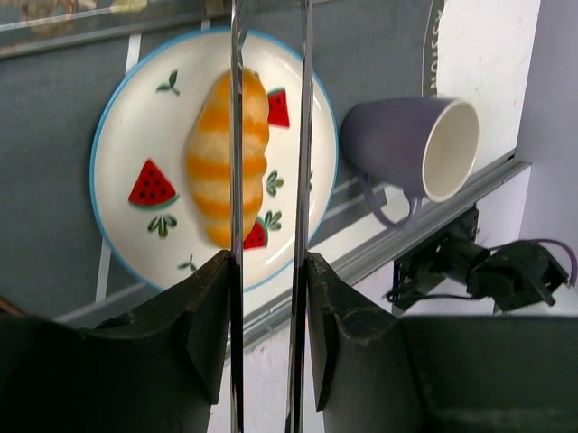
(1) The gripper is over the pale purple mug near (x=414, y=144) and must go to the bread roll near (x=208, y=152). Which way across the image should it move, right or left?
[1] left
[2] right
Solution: 1
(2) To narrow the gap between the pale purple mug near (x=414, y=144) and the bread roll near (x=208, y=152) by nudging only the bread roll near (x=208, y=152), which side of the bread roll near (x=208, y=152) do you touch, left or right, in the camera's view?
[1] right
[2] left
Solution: 2
